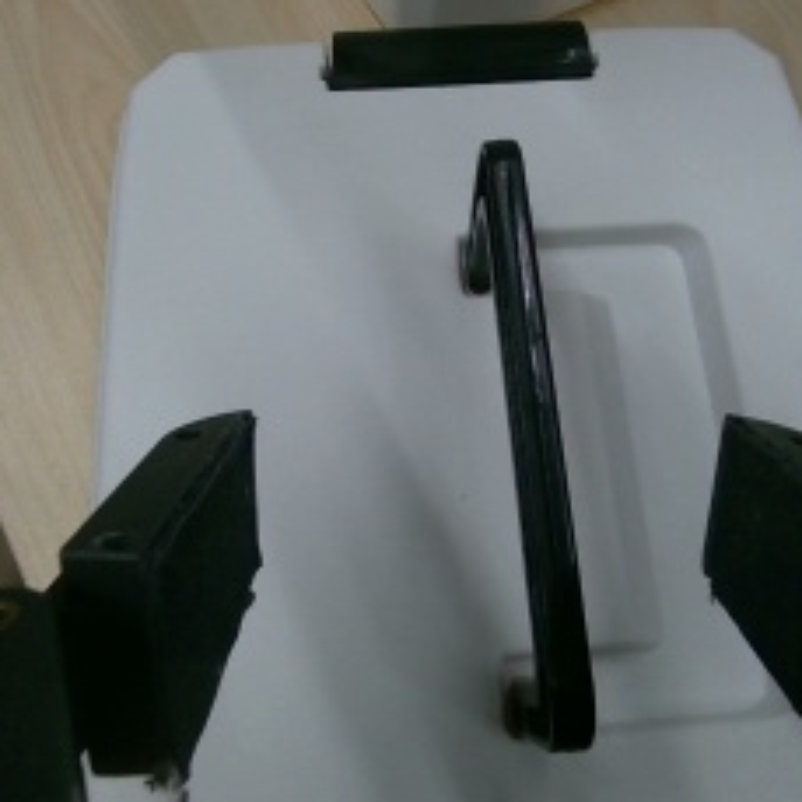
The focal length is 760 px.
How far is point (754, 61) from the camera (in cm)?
19.9
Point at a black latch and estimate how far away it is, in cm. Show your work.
Location: (464, 50)
Opposite edges: (326, 62), (588, 49)
Span in pixels = √((588 − 326)² + (62 − 49)²) = 262 px
True span ≈ 6.8 cm
Distance = focal length × true span / span in pixels = 760 × 6.8 / 262 = 19.7 cm
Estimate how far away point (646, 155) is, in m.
0.19
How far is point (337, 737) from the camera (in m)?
0.15
